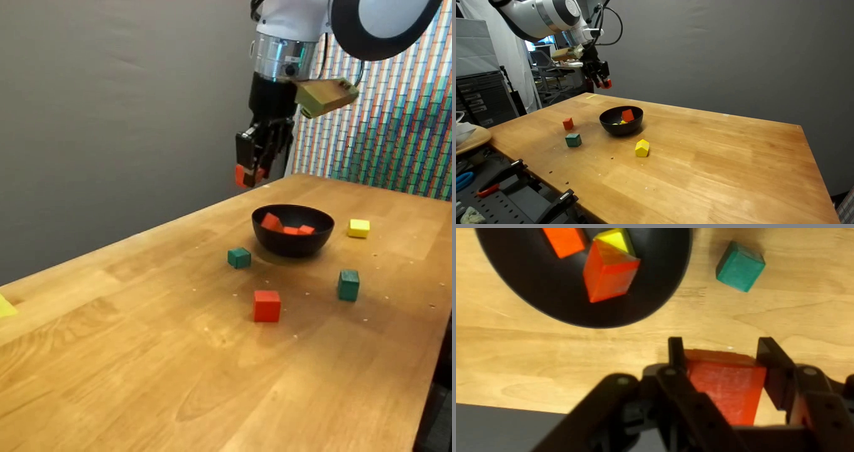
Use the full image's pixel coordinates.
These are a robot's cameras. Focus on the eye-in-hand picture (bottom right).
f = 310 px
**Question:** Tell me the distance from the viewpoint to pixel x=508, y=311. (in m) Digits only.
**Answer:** 0.373

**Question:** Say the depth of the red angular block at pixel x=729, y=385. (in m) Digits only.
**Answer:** 0.153

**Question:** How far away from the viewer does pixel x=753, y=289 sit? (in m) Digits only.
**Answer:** 0.314

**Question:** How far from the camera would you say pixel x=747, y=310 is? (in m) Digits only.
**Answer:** 0.330

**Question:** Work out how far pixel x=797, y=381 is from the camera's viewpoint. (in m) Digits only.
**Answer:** 0.119

